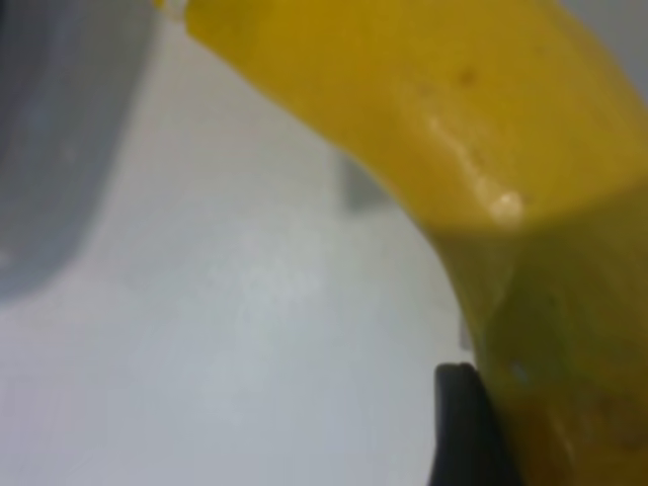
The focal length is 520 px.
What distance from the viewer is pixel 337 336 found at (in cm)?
12.5

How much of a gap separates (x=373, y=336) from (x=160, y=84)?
0.07 meters

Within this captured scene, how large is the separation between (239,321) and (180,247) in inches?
0.89

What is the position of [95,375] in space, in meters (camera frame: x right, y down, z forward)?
(-0.059, 0.036, 0.133)

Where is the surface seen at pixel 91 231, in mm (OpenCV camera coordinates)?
(-55, 0, 123)

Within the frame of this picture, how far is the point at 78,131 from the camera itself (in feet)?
0.38

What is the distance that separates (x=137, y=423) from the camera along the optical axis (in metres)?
0.14

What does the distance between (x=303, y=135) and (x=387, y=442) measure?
79 mm

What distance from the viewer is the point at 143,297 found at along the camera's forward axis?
0.13 m

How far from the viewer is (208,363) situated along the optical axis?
129 millimetres

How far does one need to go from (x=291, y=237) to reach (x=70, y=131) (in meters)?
0.06

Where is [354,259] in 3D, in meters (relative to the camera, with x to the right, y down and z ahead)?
(0.006, 0.006, 0.120)

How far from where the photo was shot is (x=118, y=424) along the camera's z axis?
0.445 feet

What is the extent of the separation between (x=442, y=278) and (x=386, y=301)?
1.4cm

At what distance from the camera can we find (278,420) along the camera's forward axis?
13.2 cm

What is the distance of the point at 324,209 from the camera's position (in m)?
0.12

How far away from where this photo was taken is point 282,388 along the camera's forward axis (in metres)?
0.13

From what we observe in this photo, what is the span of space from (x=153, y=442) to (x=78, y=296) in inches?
1.69
